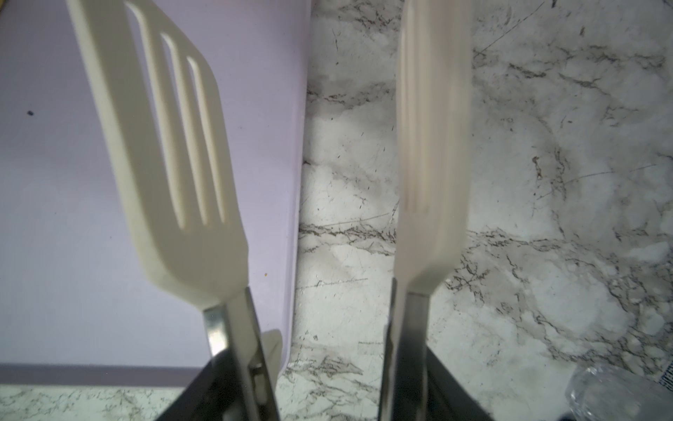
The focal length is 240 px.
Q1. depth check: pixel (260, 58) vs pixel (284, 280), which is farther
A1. pixel (284, 280)

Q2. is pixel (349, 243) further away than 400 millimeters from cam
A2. no

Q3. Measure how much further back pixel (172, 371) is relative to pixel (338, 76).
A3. around 29 millimeters

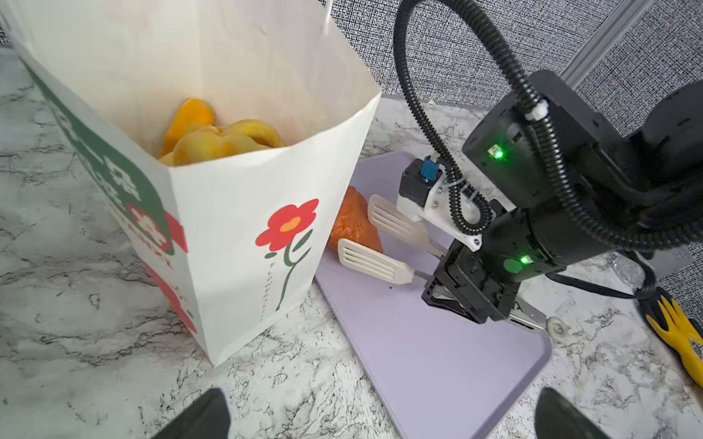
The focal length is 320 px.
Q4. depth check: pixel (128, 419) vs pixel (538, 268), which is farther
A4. pixel (128, 419)

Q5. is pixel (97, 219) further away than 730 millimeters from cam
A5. no

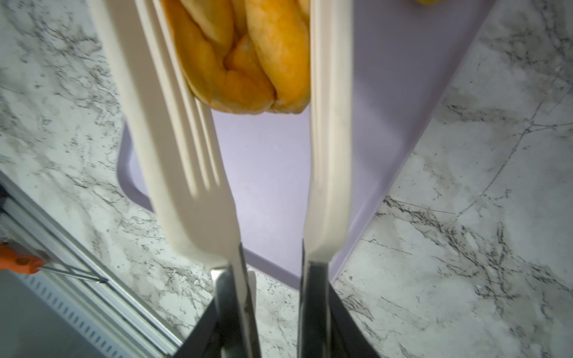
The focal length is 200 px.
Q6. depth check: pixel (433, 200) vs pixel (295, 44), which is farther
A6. pixel (433, 200)

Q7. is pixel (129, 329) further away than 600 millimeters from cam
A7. no

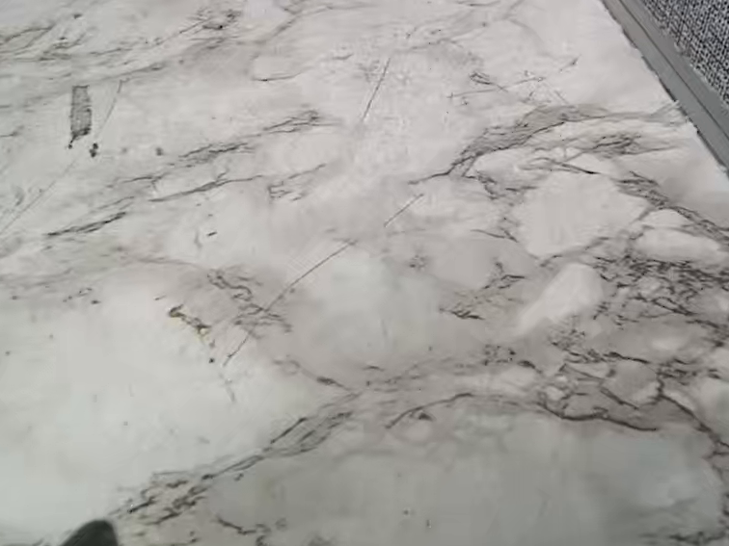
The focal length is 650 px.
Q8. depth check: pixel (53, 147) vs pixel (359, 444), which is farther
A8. pixel (53, 147)

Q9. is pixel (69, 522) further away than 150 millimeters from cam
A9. yes

